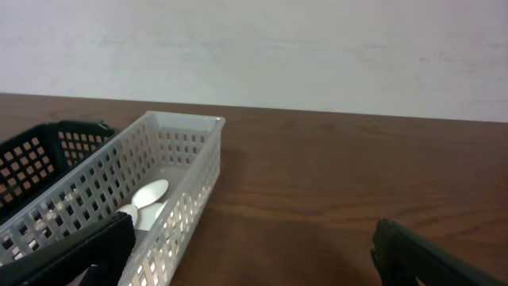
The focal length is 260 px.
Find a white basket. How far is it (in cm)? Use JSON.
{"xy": [167, 147], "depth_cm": 39.3}
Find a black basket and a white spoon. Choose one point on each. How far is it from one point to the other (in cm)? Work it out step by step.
Black basket: pixel (43, 153), depth: about 34.3 cm
White spoon: pixel (148, 194), depth: about 34.6 cm
Difference across the image: about 15.2 cm
Depth difference = 34.6 - 34.3 = 0.3 cm
Distance = sqrt(difference across the image^2 + depth difference^2) = sqrt(15.2^2 + 0.3^2) = 15.2 cm
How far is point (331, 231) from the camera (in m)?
0.306
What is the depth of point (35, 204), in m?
0.219
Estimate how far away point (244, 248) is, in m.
0.285
